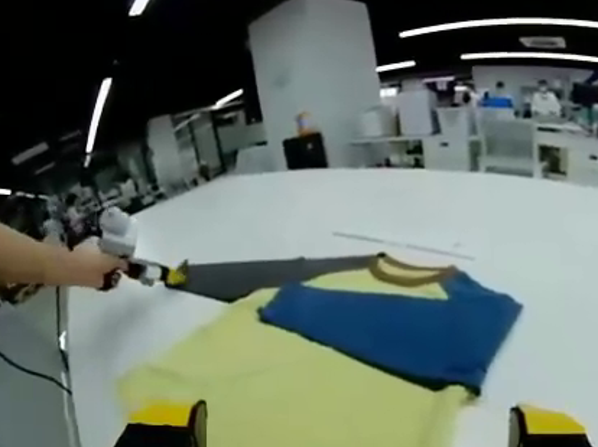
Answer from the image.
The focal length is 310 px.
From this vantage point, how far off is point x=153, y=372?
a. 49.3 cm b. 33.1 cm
b.
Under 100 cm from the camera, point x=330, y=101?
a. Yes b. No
b.
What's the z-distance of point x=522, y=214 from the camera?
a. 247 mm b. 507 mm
b.
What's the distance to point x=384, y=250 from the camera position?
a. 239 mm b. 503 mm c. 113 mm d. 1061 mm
b.
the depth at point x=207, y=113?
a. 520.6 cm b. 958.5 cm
a.
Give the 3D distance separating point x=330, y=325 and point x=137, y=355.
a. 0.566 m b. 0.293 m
b.
